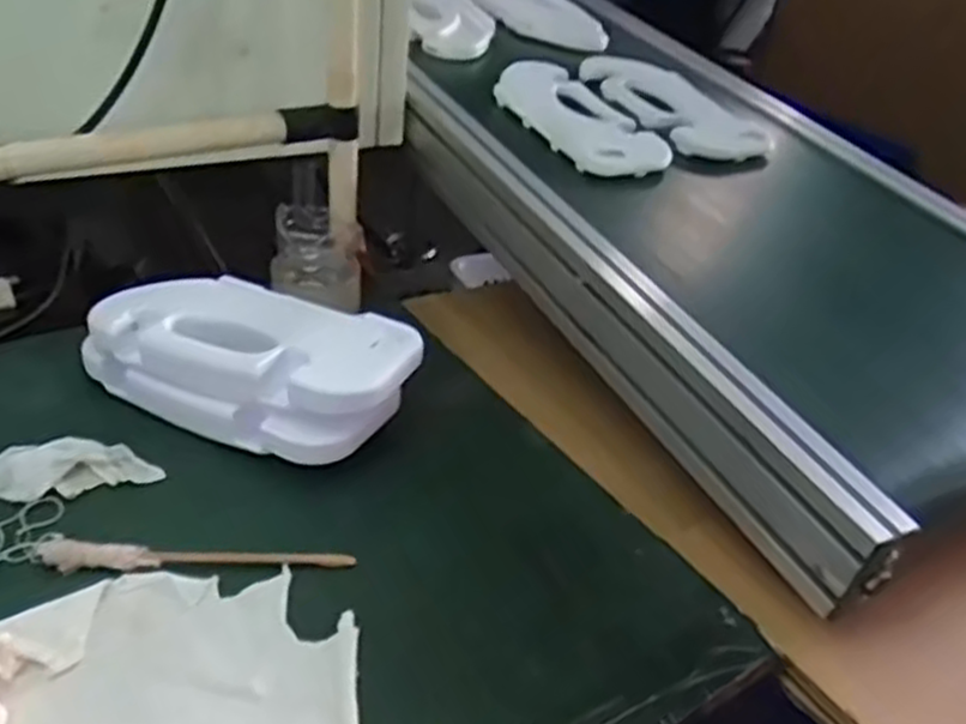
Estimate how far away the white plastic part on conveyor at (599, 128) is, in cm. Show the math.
Edge pixels: (509, 64), (660, 171)
Actual size: about 21.0 cm
Size in the image = sqrt((660 - 509)^2 + (171 - 64)^2) = 185 px
Focal length: about 870 px
Distance = focal length * actual size / size in the image = 870 * 21.0 / 185 = 98.8 cm
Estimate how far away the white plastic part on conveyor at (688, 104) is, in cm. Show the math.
Edge pixels: (589, 57), (750, 158)
Actual size: about 23.4 cm
Size in the image = sqrt((750 - 589)^2 + (158 - 57)^2) = 190 px
Distance = focal length * actual size / size in the image = 870 * 23.4 / 190 = 107.1 cm
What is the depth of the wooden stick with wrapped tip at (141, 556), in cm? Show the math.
Edge pixels: (36, 554), (354, 556)
Actual size: about 21.6 cm
Size in the image = sqrt((354 - 36)^2 + (556 - 554)^2) = 318 px
Distance = focal length * actual size / size in the image = 870 * 21.6 / 318 = 59.1 cm
